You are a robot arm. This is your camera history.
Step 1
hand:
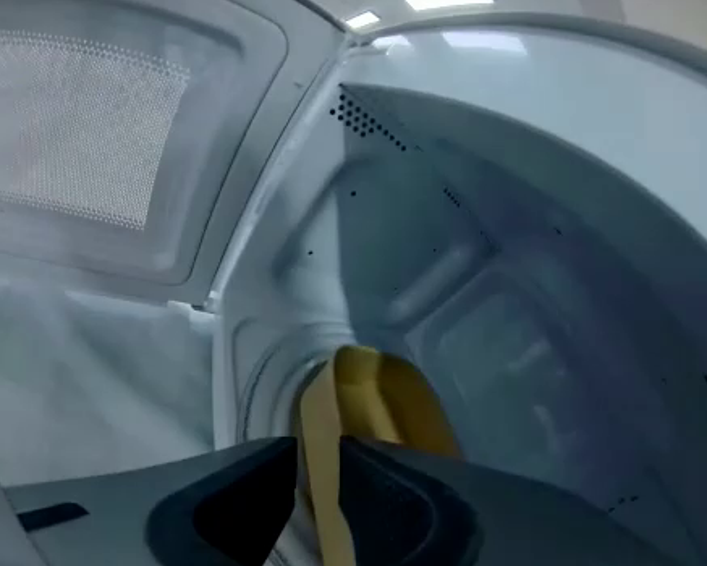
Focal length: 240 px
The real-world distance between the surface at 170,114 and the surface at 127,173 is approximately 0.05m.
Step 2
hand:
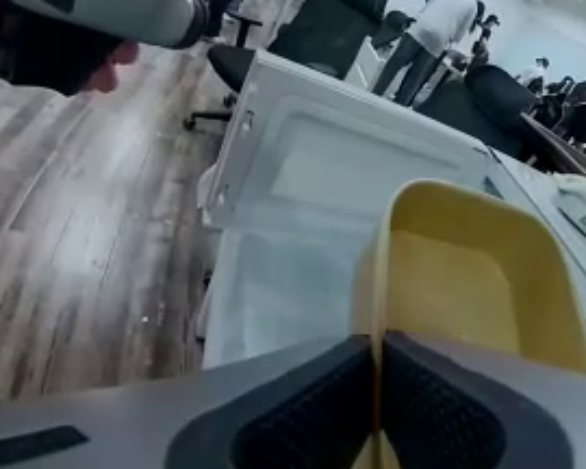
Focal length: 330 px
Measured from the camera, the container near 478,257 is 0.16m away.
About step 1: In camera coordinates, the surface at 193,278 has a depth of 0.18m.
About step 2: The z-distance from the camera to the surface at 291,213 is 0.47m.
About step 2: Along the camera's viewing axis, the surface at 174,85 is 2.08m out.
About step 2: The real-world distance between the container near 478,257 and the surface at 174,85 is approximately 2.35m.
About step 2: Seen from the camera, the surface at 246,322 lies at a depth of 0.41m.
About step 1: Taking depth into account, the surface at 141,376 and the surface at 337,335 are 0.18m apart.
